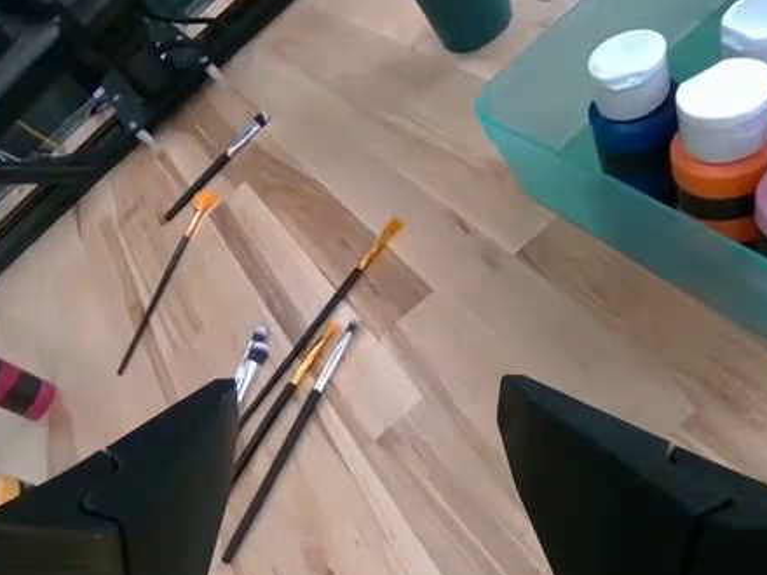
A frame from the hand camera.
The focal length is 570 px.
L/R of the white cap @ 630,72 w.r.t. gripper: right
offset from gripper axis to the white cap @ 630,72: right 3.9 inches; up 2.4 inches
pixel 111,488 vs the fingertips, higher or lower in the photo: lower
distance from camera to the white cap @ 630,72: 7.9 inches
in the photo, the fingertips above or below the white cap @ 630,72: below
